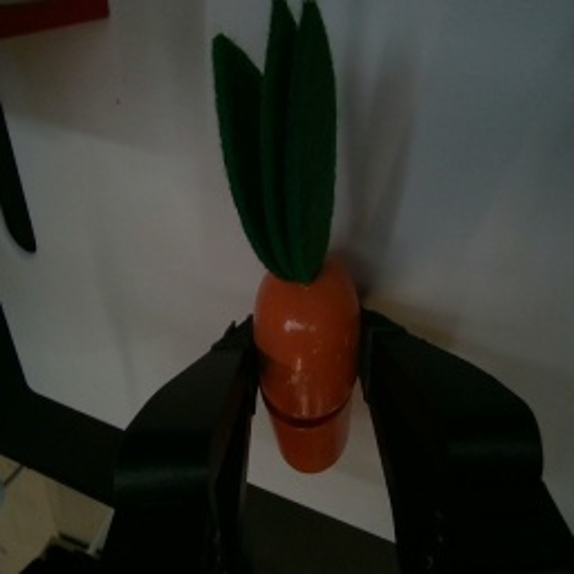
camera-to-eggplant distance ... Not visible
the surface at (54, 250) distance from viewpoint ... 23 centimeters
